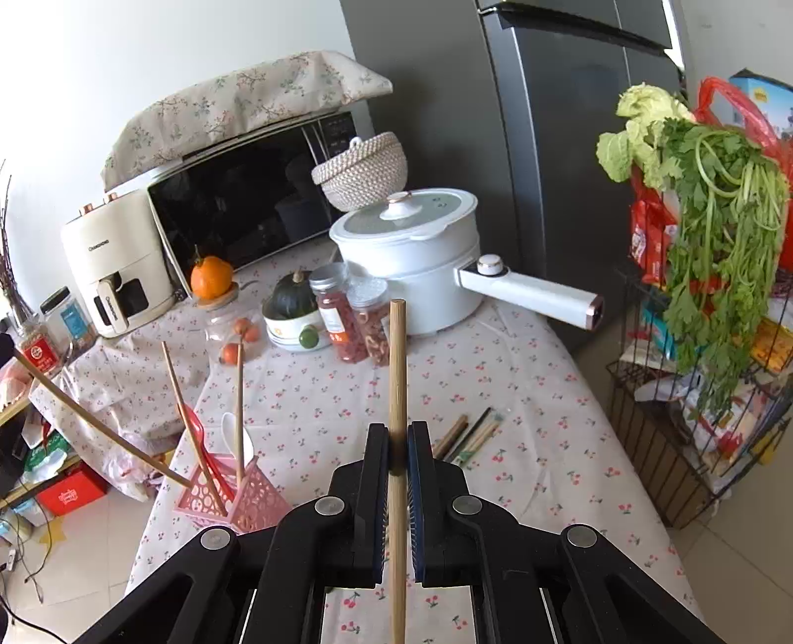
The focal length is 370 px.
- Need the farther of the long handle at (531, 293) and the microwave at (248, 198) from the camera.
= microwave
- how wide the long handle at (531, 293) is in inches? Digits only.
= 1.7
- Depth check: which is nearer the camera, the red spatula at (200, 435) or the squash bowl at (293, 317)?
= red spatula
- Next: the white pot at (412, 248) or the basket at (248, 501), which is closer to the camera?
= basket
